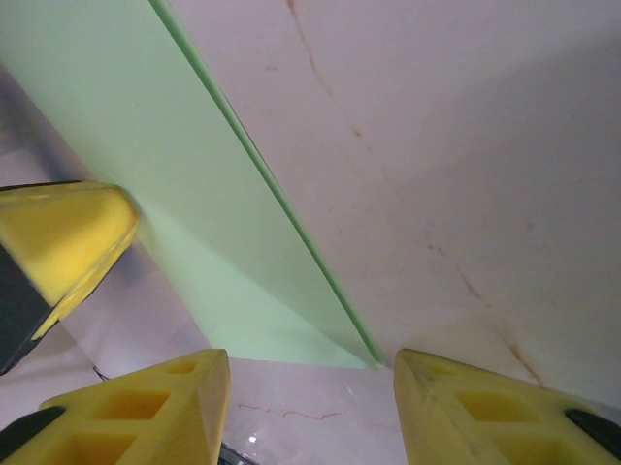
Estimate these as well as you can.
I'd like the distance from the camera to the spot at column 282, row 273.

About 105 millimetres

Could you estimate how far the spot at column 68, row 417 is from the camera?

About 62 millimetres

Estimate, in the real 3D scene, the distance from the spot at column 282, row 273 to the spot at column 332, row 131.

About 48 millimetres

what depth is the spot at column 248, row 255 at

About 111 millimetres

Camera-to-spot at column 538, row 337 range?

About 65 millimetres

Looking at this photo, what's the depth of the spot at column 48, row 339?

About 608 millimetres

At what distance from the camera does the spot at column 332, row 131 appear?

About 68 millimetres

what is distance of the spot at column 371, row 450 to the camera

About 132 millimetres

